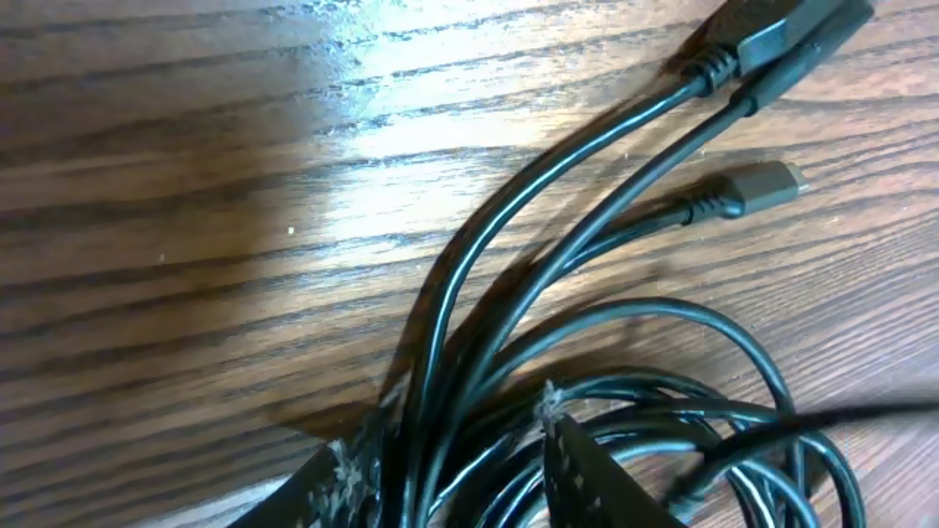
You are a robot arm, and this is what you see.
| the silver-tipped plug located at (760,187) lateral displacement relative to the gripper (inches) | right: 2.8 |
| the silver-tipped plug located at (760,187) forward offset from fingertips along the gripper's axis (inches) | 1.6 |
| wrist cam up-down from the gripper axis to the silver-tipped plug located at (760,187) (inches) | up: 1.5 |
